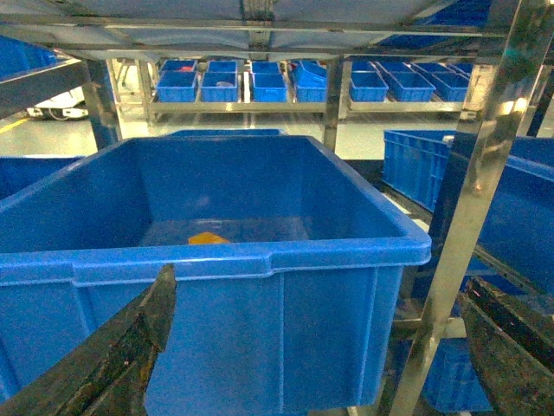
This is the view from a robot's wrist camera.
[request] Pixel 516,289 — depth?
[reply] Maybe 64.5 cm.
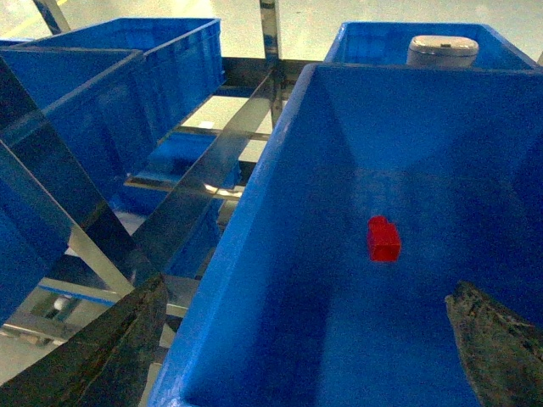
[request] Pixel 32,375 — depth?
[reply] Maybe 6.2 cm.
